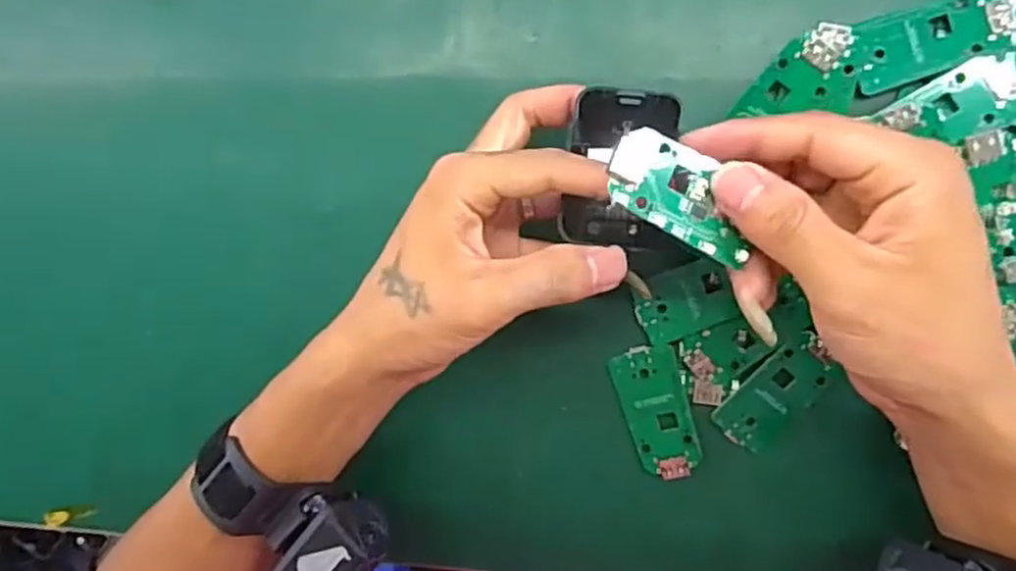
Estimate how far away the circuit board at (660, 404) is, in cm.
35.1
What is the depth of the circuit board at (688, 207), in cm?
26.0
